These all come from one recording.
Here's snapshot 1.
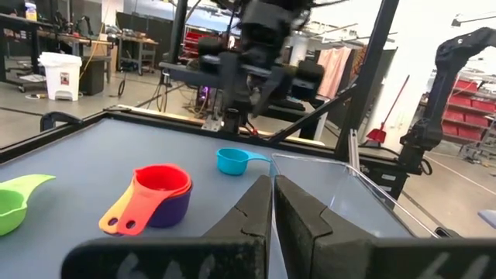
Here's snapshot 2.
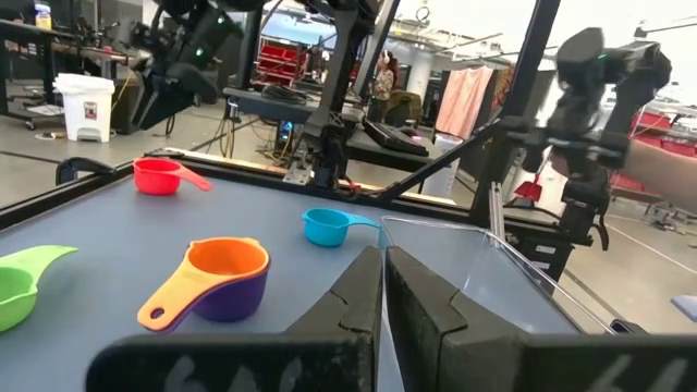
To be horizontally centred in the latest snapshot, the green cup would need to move right.
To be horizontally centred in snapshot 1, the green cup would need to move right.
